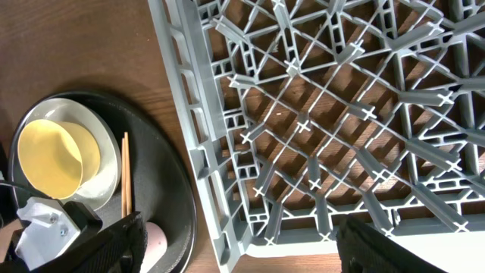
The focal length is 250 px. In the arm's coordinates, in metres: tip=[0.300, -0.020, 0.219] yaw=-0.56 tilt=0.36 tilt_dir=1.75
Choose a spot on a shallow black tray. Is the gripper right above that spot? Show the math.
Shallow black tray: at (162, 190)
Spot straight below the gripper: (285, 134)
Gap right in the picture ≈ -0.182 m
Gap up in the picture ≈ -0.096 m
Picture right, in the arm's axes = (cos(yaw), sin(yaw)) = (cos(-0.56), sin(-0.56)) = (0.847, -0.531)
Picture up, in the arm's axes = (-sin(yaw), cos(yaw)) = (0.531, 0.847)
Move = gap right * picture right + gap up * picture up = -0.182 * (0.847, -0.531) + (-0.096) * (0.531, 0.847) = (-0.205, 0.015) m
Target = tip + move = (0.300, -0.020) + (-0.205, 0.015) = (0.095, -0.005) m
Distance to move = sqrt((-0.205)^2 + 0.015^2) = 0.206 m
Lined up (within 0.02 m)? 0.206 >= 0.02, so no
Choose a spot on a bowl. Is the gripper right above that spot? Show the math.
Bowl: at (56, 109)
Spot straight below the gripper: (285, 134)
Gap right in the picture ≈ -0.359 m
Gap up in the picture ≈ 0.024 m
Picture right, in the arm's axes = (cos(yaw), sin(yaw)) = (cos(-0.56), sin(-0.56)) = (0.847, -0.531)
Picture up, in the arm's axes = (-sin(yaw), cos(yaw)) = (0.531, 0.847)
Move = gap right * picture right + gap up * picture up = -0.359 * (0.847, -0.531) + 0.024 * (0.531, 0.847) = (-0.291, 0.211) m
Target = tip + move = (0.300, -0.020) + (-0.291, 0.211) = (0.009, 0.191) m
Distance to move = sqrt((-0.291)^2 + 0.211^2) = 0.359 m
Lined up (within 0.02 m)? 0.359 >= 0.02, so no
